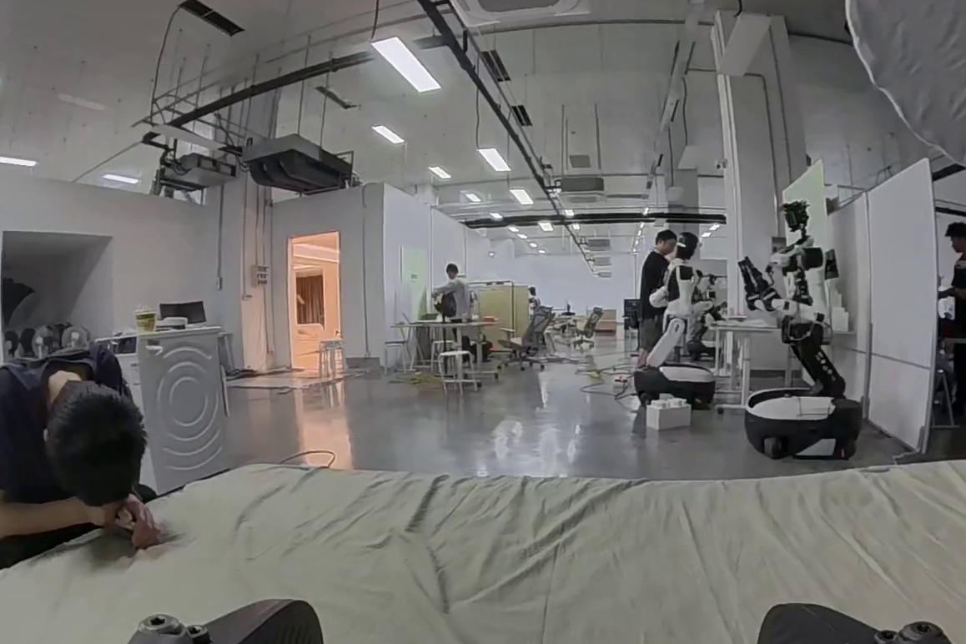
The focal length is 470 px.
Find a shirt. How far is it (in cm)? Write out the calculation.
Position in the image: (654, 266)
Opposite edges: (645, 316), (658, 252)
Apparent size = √((658 - 645)² + (316 - 252)²) = 65 px
Actual size ≈ 63.1 cm
Depth = focal length × actual size / apparent size = 470 × 63.1 / 65 = 456.3 cm
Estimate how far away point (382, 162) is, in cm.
712.5
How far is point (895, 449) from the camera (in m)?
2.419
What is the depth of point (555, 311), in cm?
719.7
